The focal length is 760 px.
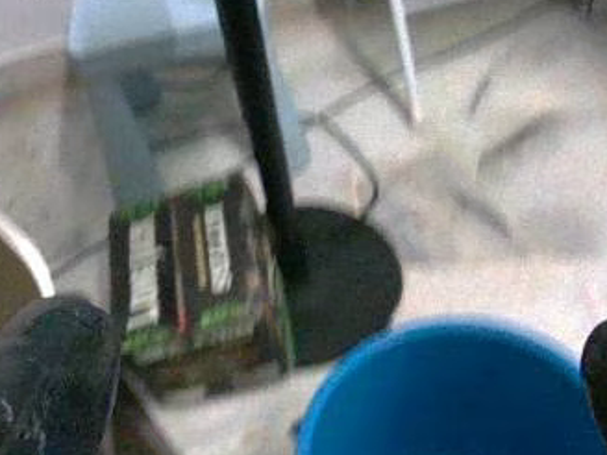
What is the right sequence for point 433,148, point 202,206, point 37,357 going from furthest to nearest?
1. point 433,148
2. point 202,206
3. point 37,357

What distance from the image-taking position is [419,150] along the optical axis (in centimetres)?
118.4

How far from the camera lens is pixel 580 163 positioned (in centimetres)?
111.9

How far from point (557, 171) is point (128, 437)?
0.772m

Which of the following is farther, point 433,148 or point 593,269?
point 433,148

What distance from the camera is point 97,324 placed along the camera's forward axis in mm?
93

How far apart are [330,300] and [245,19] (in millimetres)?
391

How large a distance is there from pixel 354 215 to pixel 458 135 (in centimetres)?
23.6

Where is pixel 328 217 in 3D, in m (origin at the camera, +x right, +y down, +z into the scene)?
(0.035, -0.012, 1.088)

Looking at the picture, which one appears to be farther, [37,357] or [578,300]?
[578,300]

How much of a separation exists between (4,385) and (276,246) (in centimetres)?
89.7

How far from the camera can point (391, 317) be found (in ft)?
3.175

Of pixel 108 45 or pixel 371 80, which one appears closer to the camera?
pixel 108 45

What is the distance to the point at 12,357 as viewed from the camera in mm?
75

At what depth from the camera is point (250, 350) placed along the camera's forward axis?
865 millimetres

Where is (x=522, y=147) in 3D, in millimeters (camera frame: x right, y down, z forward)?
(332, -120, 1159)

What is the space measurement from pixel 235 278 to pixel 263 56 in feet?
0.806

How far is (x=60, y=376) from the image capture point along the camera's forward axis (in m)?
0.077

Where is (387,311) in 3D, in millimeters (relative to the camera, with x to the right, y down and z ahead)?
(108, 111, 971)

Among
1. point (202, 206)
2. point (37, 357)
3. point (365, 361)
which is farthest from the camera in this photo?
point (202, 206)

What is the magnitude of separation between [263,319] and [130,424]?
27.3 cm

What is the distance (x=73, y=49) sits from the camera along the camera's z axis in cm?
102.7

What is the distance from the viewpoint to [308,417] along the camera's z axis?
637mm
